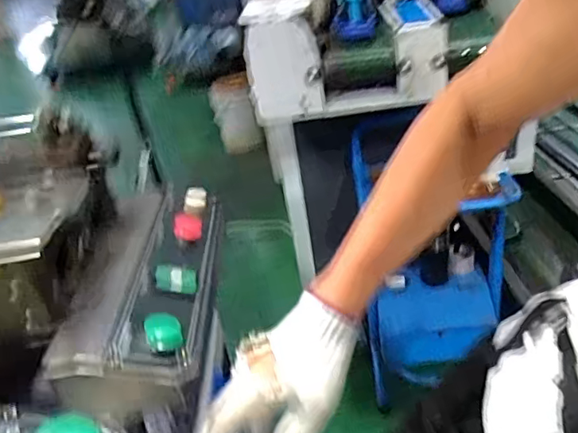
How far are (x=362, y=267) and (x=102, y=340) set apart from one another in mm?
324

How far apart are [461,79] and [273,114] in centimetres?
84.0

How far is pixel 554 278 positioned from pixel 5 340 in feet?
5.804

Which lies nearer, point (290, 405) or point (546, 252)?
point (290, 405)

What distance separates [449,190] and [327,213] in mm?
1300

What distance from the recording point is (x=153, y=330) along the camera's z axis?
0.620m

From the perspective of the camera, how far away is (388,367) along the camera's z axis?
1504mm

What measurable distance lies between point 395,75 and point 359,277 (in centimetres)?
87.3

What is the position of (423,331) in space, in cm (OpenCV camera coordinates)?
(38.9, 33.3, 152.7)

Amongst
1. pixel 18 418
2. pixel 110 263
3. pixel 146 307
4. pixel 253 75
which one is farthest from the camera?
pixel 253 75

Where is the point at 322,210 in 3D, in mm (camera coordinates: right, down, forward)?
(111, -18, 1743)

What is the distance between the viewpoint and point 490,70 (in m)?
0.393

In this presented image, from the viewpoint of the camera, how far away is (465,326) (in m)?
1.542

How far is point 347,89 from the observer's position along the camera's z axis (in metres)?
1.256

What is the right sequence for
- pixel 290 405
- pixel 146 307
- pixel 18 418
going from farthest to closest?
pixel 146 307, pixel 290 405, pixel 18 418

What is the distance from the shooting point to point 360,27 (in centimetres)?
128.7

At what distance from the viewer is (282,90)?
4.071 ft

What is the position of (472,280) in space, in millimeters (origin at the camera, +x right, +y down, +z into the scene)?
(546, 192, 1566)

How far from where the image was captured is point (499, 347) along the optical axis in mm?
549

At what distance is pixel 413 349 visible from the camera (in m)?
1.522

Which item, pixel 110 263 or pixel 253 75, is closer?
pixel 110 263

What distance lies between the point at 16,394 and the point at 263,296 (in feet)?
4.220

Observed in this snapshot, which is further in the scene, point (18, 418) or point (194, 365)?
point (194, 365)
